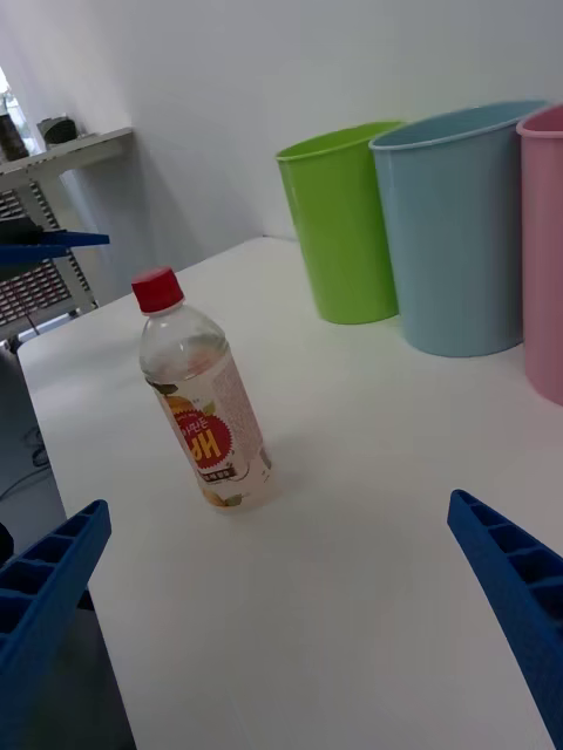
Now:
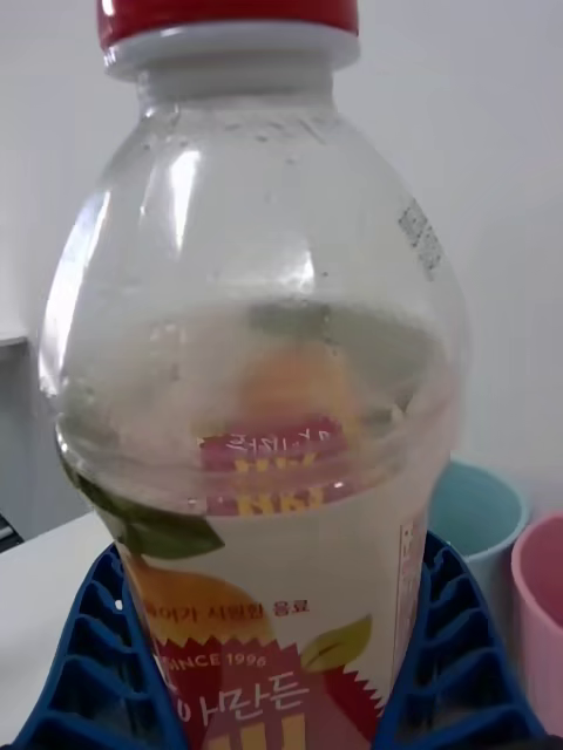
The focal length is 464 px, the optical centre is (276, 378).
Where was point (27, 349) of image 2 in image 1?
[134, 138]
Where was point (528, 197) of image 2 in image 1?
out of view
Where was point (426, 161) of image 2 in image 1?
out of view
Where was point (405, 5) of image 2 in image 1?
out of view
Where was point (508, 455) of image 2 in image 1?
out of view
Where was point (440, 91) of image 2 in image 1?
out of view
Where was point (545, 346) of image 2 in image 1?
out of view
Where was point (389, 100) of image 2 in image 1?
out of view
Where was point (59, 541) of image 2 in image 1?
[188, 273]
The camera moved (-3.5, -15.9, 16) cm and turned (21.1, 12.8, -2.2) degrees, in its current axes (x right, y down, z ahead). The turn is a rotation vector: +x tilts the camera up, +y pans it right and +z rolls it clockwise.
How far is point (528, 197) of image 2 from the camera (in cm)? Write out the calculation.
Match in image 1: out of view, so can't triangulate
Estimated depth ≈ 39.7 cm
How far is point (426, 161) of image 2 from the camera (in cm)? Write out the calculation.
Match in image 1: out of view, so can't triangulate
Estimated depth ≈ 43.9 cm
